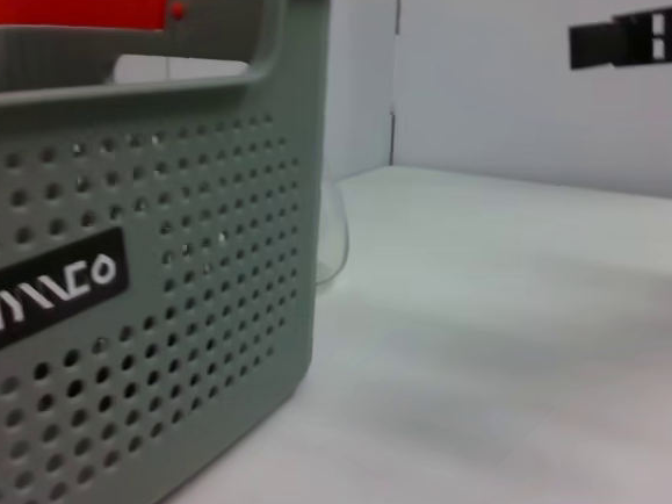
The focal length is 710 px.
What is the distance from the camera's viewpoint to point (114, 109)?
207mm

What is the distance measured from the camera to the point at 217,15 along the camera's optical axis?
0.371 meters

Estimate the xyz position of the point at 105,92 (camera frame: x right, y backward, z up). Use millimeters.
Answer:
(-64, -196, 44)

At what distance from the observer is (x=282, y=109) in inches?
11.26

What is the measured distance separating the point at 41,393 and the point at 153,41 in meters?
0.253

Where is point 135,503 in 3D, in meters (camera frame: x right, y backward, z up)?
(-0.070, -0.250, -0.088)

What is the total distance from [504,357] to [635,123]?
498mm

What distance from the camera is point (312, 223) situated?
326 millimetres

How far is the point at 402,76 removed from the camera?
2.958 ft

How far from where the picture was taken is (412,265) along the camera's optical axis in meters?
0.548

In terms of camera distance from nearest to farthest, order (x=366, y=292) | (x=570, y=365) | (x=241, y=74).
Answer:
(x=241, y=74), (x=570, y=365), (x=366, y=292)

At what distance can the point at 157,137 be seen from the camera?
0.230 m

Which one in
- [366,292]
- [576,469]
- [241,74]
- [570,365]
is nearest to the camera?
[241,74]

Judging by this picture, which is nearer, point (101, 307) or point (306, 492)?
point (101, 307)

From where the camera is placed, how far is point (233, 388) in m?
0.290

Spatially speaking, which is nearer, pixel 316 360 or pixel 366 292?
pixel 316 360

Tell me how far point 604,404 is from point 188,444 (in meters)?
0.206

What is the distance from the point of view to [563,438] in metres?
0.324

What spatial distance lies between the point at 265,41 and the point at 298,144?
0.052m

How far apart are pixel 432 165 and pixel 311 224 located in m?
0.613

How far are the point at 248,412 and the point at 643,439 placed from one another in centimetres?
17.8

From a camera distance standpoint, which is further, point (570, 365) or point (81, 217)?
point (570, 365)

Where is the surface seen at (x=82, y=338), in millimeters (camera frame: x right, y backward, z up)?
(-77, -215, -26)
